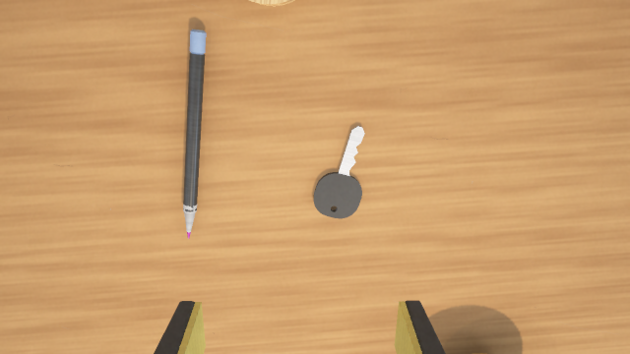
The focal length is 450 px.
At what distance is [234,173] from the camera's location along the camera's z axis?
10.44 inches

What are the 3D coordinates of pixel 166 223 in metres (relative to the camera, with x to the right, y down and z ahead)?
(-0.089, 0.028, 0.274)

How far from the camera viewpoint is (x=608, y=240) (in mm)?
291

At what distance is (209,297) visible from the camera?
29.2cm

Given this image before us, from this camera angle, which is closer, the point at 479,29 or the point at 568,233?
the point at 479,29

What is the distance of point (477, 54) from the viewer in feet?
0.815

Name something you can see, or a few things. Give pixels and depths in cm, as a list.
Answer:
- key (341, 184): 26.7 cm
- pen (193, 125): 24.7 cm

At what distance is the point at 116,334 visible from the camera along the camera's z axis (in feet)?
0.980

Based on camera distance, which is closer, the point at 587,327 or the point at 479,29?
the point at 479,29

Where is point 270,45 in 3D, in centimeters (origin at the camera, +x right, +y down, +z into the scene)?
(-2.4, -7.0, 24.2)

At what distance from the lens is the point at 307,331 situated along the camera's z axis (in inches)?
11.99

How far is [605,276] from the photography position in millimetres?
300

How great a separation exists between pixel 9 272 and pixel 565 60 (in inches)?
13.82

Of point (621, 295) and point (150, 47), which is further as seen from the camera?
point (621, 295)

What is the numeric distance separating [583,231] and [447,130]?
11.5 cm

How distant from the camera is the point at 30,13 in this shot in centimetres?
23.2

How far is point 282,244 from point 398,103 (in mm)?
110
